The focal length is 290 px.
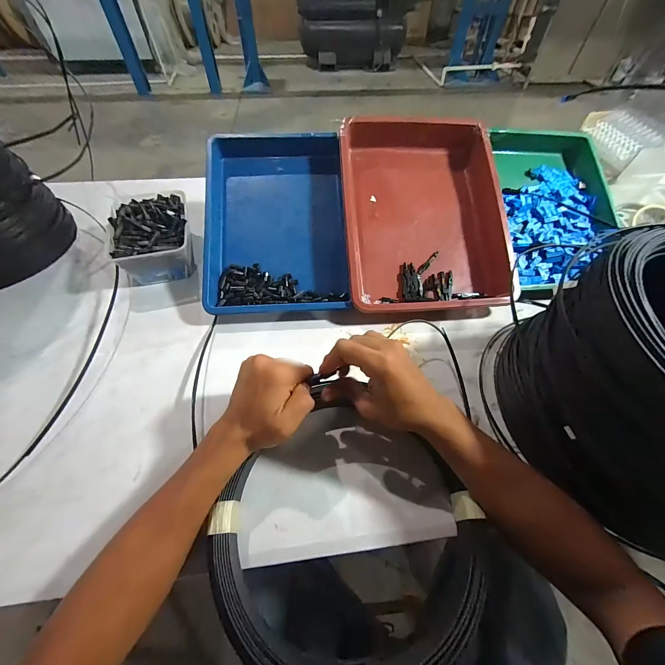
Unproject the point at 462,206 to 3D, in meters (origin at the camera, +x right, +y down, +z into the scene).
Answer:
(0.248, -0.242, 0.552)

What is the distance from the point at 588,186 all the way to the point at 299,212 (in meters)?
0.553

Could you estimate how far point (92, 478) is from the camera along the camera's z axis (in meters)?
0.325

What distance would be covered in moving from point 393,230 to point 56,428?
22.18 inches

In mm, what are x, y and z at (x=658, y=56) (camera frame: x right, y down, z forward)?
(1224, -1037, 1082)

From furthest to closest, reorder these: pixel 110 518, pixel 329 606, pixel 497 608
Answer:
pixel 329 606 > pixel 497 608 > pixel 110 518

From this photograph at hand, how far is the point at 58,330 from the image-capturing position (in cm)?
44.0

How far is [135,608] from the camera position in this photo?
0.765 feet

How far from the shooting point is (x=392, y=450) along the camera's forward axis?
354 millimetres

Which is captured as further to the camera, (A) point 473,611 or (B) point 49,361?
(B) point 49,361

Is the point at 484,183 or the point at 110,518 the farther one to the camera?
the point at 484,183

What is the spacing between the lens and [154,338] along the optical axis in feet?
1.426

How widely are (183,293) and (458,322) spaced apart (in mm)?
457

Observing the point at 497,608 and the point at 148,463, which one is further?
the point at 497,608

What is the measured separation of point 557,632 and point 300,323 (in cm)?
53.6

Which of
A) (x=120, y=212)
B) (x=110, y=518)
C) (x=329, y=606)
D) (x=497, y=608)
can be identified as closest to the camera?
(x=110, y=518)

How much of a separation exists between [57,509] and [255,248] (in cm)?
41.0

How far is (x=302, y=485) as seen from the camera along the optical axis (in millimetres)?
330

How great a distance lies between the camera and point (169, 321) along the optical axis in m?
0.456

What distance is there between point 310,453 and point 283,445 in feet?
0.110

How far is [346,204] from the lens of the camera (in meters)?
0.463

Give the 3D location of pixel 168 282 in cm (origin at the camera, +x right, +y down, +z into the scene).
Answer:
(-28.2, -8.5, 49.7)

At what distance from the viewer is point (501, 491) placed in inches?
10.86
